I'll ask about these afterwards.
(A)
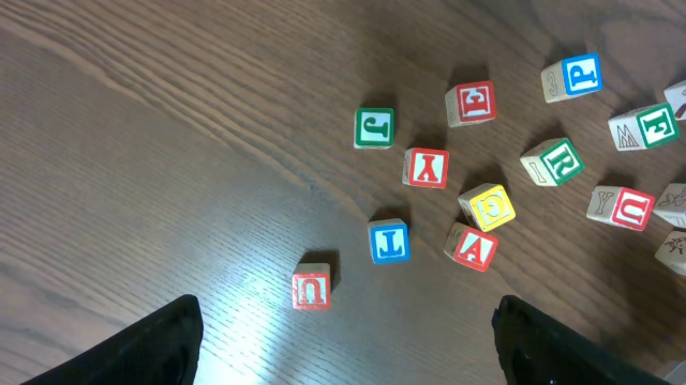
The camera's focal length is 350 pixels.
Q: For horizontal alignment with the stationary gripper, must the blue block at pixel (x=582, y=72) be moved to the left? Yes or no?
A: Yes
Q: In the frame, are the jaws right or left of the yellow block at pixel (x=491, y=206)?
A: Left
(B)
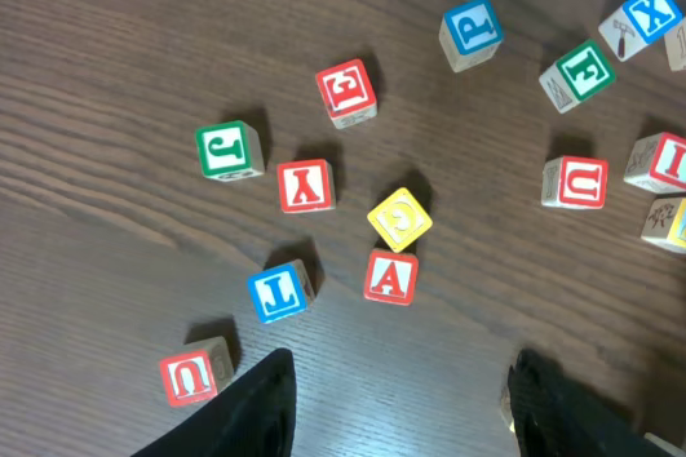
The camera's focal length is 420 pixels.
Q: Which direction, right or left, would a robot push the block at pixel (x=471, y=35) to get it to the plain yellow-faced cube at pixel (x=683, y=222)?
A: Right
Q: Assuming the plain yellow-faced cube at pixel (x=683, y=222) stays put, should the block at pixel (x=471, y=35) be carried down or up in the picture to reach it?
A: Down
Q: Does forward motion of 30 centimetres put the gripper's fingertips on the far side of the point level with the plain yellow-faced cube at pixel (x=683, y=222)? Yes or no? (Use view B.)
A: Yes
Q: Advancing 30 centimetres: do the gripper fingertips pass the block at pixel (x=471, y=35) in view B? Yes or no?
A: Yes
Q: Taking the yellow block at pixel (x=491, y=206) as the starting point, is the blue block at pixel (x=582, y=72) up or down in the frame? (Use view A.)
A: Up
